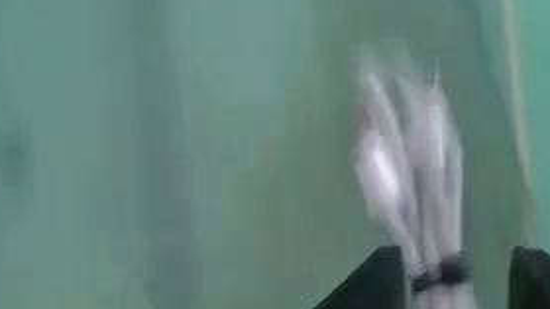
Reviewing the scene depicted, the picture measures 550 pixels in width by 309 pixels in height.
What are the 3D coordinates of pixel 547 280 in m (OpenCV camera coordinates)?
(0.038, 0.018, 0.085)

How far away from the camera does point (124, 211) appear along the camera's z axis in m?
0.20

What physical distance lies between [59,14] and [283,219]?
0.307 feet

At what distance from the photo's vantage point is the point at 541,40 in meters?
0.19

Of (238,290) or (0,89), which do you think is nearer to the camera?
(238,290)

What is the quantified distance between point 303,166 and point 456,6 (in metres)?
0.07

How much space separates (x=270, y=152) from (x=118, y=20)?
63 millimetres

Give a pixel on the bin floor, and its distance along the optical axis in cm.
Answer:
(175, 117), 20.0 cm

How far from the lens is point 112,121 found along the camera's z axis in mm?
203

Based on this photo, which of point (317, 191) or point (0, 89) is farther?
point (0, 89)

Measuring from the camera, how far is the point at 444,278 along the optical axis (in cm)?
14.6

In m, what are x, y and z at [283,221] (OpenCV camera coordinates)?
(0.003, 0.019, 0.189)

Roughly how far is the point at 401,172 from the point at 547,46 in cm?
7.1

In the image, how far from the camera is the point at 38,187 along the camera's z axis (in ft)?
0.66

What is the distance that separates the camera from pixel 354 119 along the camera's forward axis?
0.633 ft

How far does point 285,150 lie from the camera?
19.4 cm

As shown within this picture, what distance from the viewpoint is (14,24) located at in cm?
21.4
